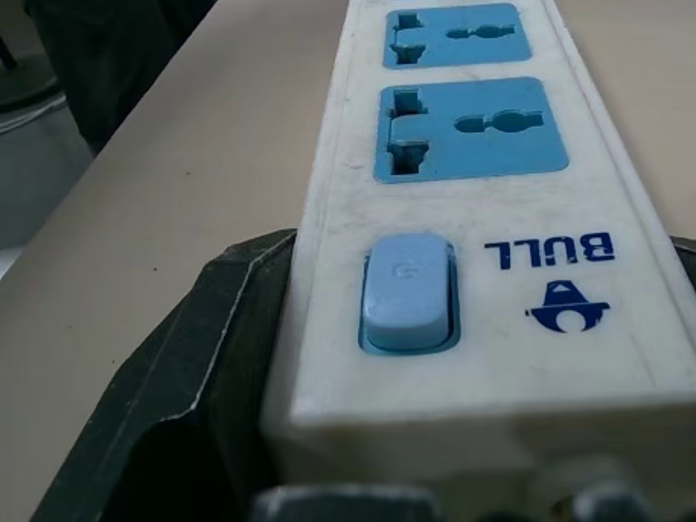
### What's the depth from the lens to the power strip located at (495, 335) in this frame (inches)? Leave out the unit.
2.8

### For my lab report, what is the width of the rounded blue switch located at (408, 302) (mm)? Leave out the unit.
11

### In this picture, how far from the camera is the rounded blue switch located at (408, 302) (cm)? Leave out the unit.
7.3

